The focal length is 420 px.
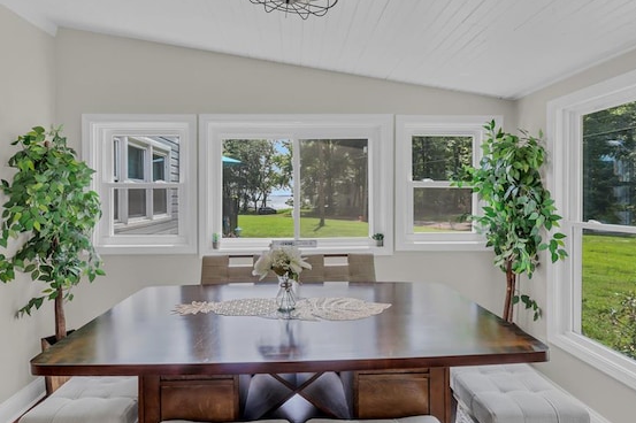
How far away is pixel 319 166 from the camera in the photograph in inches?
145

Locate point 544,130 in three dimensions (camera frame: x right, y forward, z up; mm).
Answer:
(1667, 3080, 597)

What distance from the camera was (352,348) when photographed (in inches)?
59.3

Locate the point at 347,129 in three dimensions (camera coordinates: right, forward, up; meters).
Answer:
(0.26, 3.65, 0.72)

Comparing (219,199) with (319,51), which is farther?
(219,199)

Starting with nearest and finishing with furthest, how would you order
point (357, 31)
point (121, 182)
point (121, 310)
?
point (121, 310) → point (357, 31) → point (121, 182)

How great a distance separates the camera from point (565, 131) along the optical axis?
2925 mm

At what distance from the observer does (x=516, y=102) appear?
3502mm

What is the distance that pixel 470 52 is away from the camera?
8.48ft

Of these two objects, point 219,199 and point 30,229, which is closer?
point 30,229

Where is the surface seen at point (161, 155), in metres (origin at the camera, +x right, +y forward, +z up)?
(-1.35, 3.56, 0.48)

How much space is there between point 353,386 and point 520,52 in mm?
2118

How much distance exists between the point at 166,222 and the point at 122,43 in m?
1.50

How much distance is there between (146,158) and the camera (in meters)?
3.58

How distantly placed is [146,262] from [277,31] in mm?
2094

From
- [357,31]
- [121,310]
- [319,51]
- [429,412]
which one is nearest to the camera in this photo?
[429,412]

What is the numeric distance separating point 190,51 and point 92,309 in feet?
7.42

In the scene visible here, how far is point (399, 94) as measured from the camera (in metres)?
3.50

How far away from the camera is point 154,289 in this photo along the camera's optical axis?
2.56 m

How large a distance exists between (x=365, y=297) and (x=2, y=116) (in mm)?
2539

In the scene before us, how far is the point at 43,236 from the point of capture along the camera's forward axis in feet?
8.90

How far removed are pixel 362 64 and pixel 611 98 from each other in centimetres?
162

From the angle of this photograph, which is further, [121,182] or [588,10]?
[121,182]
